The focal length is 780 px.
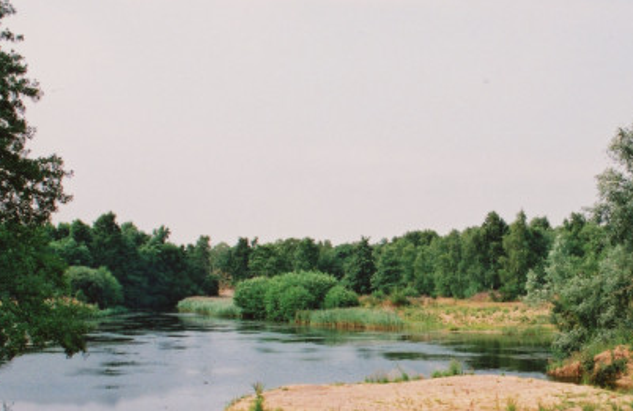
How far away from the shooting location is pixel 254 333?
78.5 m

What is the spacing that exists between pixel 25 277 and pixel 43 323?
1.13 m

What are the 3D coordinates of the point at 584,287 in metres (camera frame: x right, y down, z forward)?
(15.94, 4.82, 44.45)

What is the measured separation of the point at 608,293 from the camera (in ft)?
142

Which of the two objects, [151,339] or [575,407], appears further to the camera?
[151,339]

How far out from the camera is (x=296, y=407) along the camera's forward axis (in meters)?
28.1

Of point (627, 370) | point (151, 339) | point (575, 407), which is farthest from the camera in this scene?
point (151, 339)

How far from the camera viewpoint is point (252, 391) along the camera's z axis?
37.0 metres

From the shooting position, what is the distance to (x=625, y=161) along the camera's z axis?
4224cm

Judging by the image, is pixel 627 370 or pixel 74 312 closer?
pixel 74 312

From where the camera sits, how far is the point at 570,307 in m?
45.0

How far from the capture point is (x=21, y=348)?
64.8 ft

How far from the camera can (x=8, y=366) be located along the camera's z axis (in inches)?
1911

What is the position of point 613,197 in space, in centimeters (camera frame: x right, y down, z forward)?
(1662, -50, 4205)

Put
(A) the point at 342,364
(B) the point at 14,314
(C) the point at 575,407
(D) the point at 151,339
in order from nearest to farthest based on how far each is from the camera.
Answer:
(B) the point at 14,314 → (C) the point at 575,407 → (A) the point at 342,364 → (D) the point at 151,339

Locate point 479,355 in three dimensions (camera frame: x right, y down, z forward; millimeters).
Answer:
(11381, 10458, 52911)

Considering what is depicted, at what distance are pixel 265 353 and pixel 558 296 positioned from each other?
69.5 feet

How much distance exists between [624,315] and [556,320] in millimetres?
5121

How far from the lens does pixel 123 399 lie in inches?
1416

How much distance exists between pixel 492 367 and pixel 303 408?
20073 millimetres

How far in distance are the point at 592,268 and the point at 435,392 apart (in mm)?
24753

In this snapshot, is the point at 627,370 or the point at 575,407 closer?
the point at 575,407

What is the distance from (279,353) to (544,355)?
62.2ft
